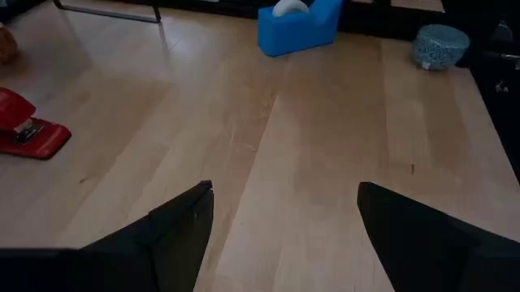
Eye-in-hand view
Query: Please say whether the red stapler near [28, 134] lies to the right of the robot's hand.
[A] Yes
[B] No
Result: B
Query: Question for the scene: gripper goes 9.1 centimetres ahead in its facing direction — is the red stapler near [28, 134] still beyond it?
[A] No
[B] Yes
Result: B
